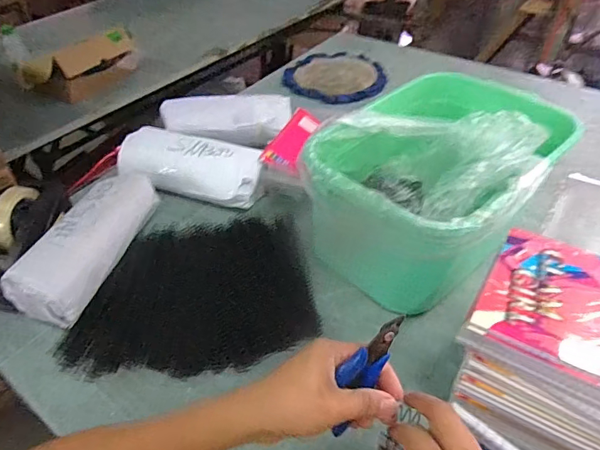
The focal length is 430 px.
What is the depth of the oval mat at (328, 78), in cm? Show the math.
Edge pixels: (281, 83), (387, 77)
True size ≈ 26.5 cm
Size in pixels = √((387 - 281)² + (83 - 77)²) = 106 px
Distance = focal length × true size / size in pixels = 430 × 26.5 / 106 = 107.5 cm
